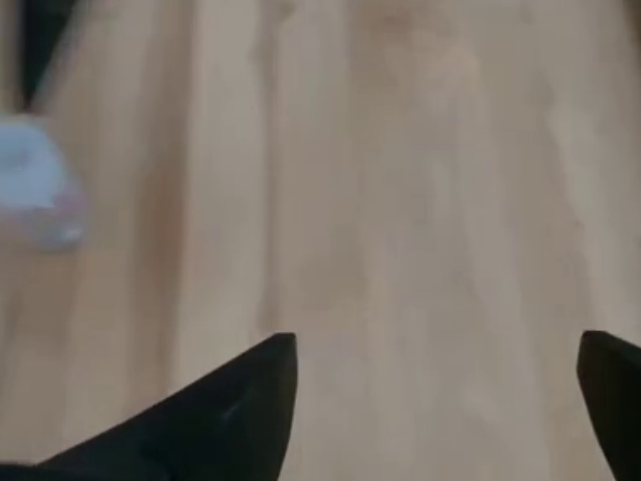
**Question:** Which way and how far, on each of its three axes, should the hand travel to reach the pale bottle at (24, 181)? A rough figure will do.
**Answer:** 6 in to the left, 0 in up and 5 in forward.

